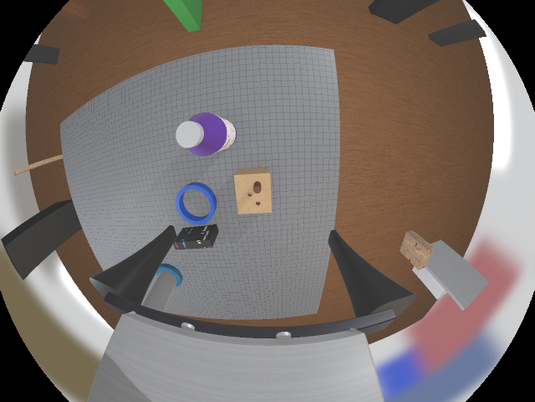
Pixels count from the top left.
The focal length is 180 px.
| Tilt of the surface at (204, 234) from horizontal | 90 deg |
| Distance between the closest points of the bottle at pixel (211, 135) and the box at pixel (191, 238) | 17.6 centimetres |
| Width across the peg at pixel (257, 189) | 1.3 centimetres |
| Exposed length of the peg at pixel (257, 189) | 3.0 centimetres |
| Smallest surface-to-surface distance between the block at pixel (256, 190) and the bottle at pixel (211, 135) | 4.9 centimetres |
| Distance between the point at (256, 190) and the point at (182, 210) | 20.2 centimetres |
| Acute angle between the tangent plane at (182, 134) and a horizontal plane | 0 deg |
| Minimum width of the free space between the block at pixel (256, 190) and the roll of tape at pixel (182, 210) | 5.6 centimetres |
